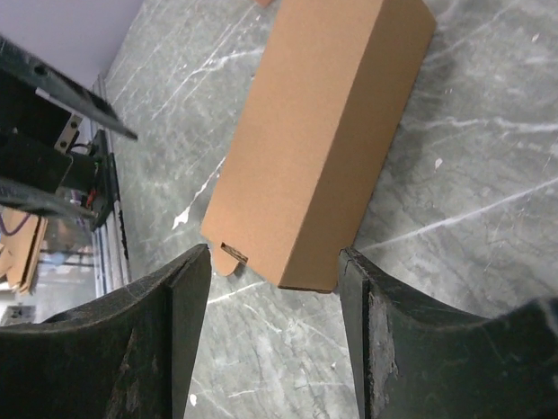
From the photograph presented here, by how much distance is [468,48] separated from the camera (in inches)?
7.71

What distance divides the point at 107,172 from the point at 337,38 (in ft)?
1.598

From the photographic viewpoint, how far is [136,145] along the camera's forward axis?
0.528 metres

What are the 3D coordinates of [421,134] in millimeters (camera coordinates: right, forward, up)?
(84, 205, 44)

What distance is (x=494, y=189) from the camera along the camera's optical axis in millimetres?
171

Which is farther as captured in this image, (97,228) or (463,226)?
(97,228)

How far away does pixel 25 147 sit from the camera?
0.299 m

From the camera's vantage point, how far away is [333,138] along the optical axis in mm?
186

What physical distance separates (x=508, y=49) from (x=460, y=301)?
0.134m

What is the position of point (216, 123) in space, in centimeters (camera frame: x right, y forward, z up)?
(-6.6, 37.5, 9.1)

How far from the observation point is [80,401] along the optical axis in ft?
0.184

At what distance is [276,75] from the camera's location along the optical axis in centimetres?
23.1

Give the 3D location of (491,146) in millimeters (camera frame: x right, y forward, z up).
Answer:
(109, 176, 32)

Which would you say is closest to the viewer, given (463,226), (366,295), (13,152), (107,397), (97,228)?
(107,397)

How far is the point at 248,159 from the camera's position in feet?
0.765

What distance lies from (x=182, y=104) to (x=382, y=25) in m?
0.315

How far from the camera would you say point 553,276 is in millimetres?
148

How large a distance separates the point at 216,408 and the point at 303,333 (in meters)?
0.111

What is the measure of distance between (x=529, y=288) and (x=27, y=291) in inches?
37.83

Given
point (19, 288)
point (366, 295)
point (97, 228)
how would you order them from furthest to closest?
point (19, 288) > point (97, 228) > point (366, 295)

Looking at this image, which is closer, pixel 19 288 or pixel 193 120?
pixel 193 120

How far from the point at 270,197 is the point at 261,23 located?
23.0cm
